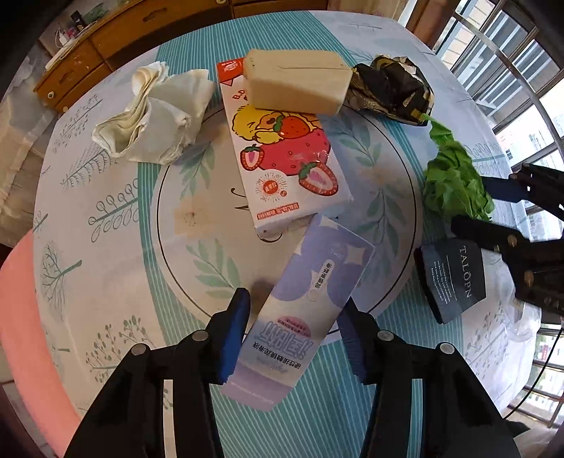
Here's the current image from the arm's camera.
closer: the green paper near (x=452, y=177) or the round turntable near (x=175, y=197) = green paper
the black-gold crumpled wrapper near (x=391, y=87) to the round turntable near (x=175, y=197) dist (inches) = 6.9
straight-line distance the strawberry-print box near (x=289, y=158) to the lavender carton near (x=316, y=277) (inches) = 2.3
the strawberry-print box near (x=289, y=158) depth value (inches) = 4.0
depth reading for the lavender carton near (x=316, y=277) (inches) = 3.9
